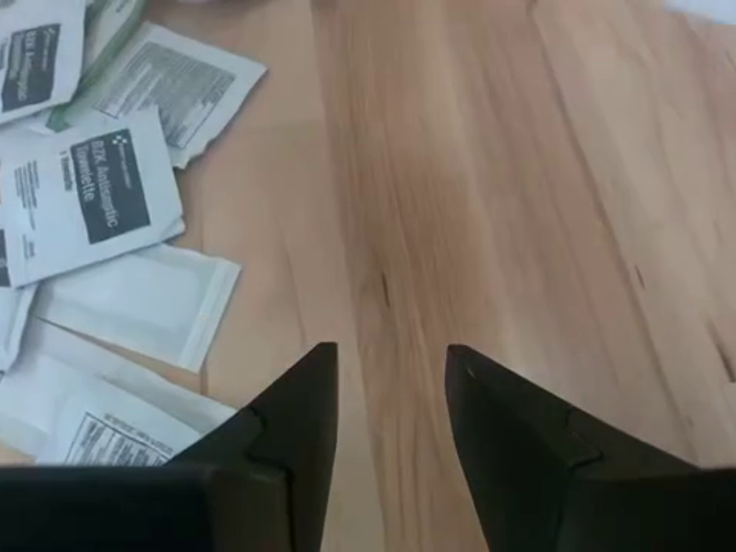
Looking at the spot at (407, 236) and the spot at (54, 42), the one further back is the spot at (54, 42).
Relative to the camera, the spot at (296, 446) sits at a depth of 6.3 centimeters.
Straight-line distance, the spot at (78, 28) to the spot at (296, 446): 19.3 centimeters.
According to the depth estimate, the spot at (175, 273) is 14.8 centimeters from the camera.
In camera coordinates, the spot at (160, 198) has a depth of 15.6 centimeters.
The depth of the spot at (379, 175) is 15.5 centimeters.
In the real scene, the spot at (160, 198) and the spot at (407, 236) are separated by 7.9 centimeters, point to point.
